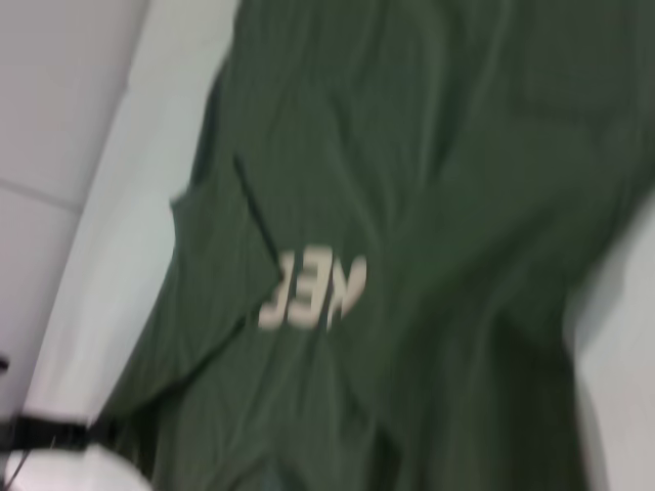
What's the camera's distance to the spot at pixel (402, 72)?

42.6 cm

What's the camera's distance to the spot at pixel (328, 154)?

46.2 cm

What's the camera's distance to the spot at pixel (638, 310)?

25.5 cm

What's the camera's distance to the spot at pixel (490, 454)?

27.3 cm

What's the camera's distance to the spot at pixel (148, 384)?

55.0 cm

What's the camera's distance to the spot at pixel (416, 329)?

33.7 cm

